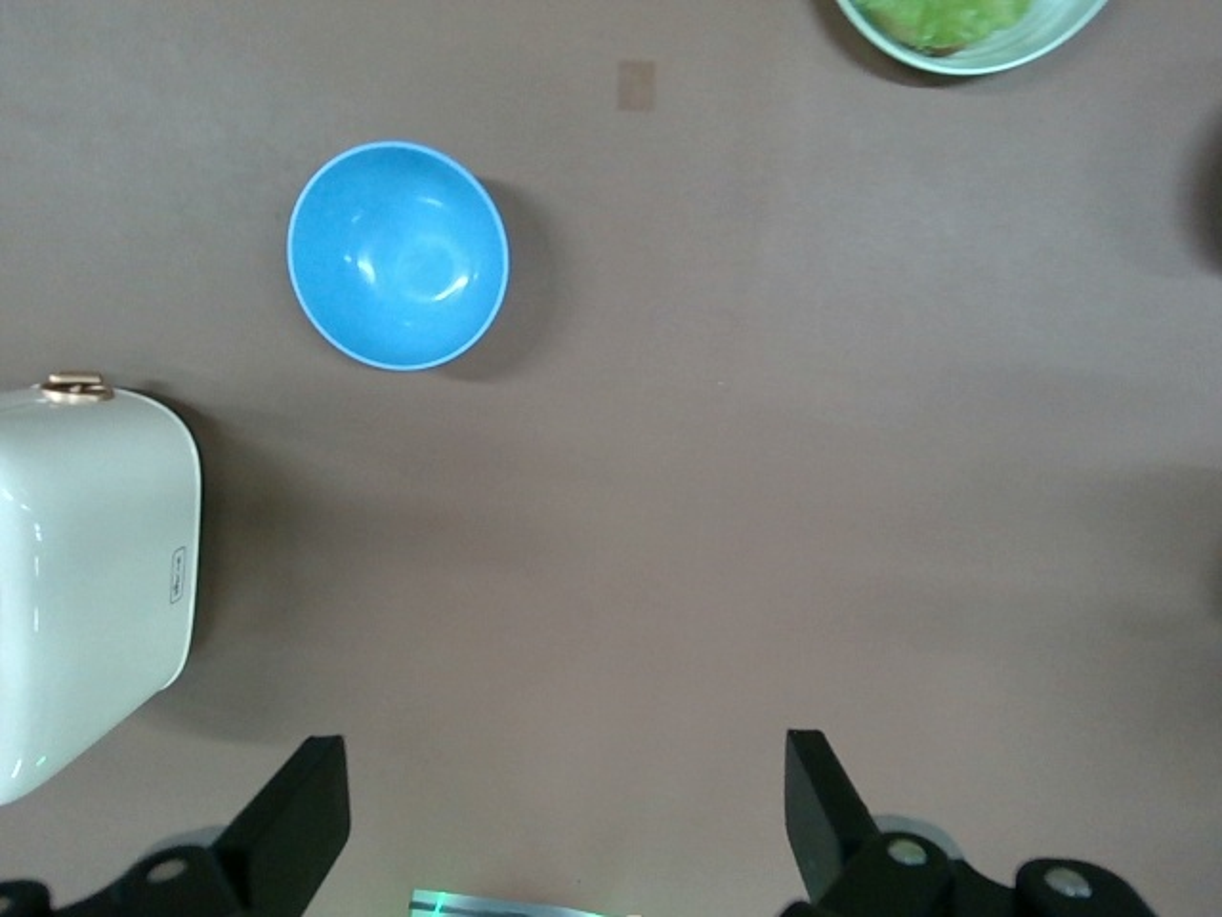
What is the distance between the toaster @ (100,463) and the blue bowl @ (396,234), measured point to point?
22.6 centimeters.

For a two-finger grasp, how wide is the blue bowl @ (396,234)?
13.4 centimeters.

